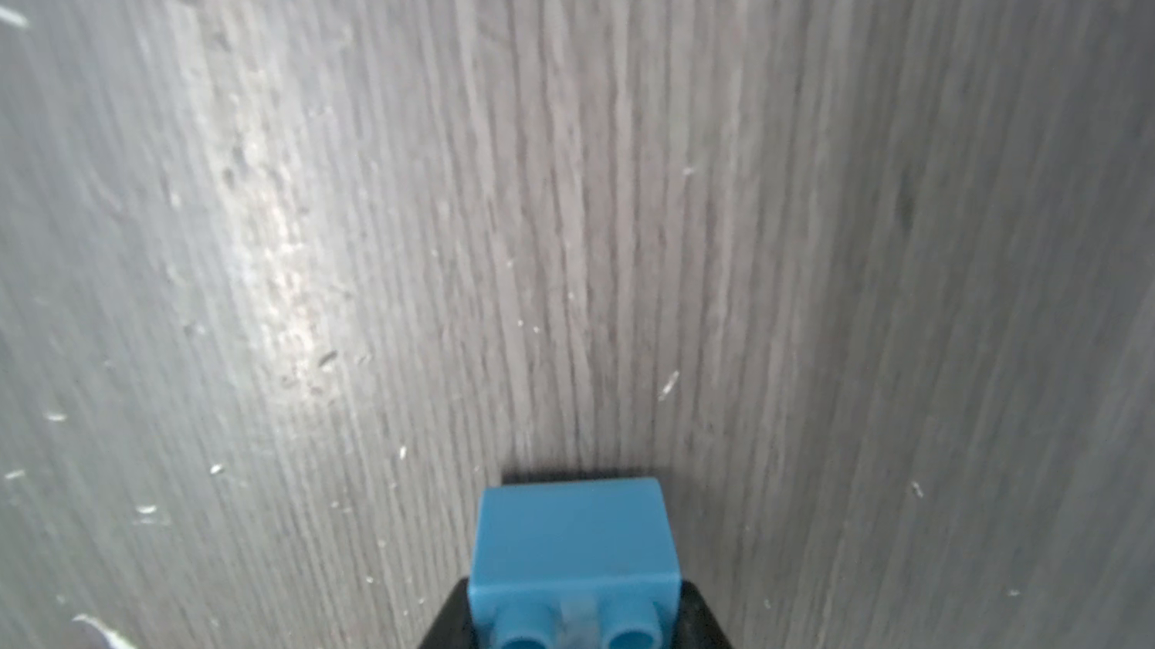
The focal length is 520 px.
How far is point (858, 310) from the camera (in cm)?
8.7
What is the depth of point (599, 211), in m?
0.078
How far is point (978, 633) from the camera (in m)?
0.119
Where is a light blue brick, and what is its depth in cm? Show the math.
Pixel: (573, 586)
Opposite edges: (472, 611), (678, 595)
Span in pixels = √((678 - 472)² + (611 - 595)²) = 207 px
Real span ≈ 3.1 cm
Depth = focal length · real span / span in pixels = 520 · 3.1 / 207 = 7.8 cm
